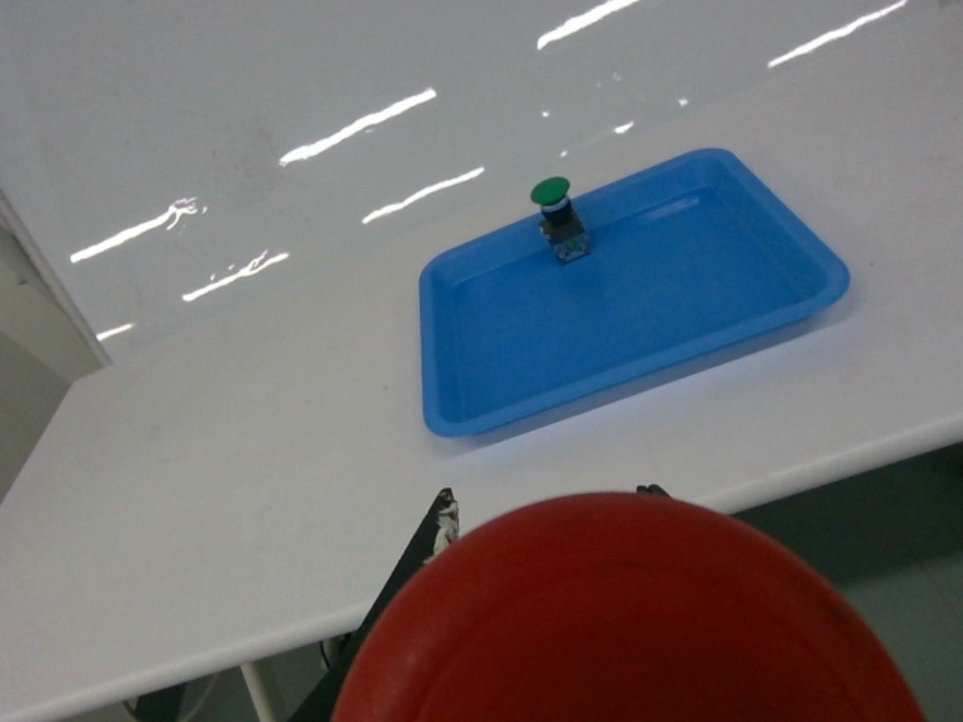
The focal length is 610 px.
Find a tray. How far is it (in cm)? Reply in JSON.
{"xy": [700, 263], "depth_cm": 52.1}
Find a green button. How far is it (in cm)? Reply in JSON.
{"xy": [549, 191], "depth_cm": 55.0}
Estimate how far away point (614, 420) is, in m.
0.44
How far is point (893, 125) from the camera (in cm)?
55.5
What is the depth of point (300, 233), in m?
0.79
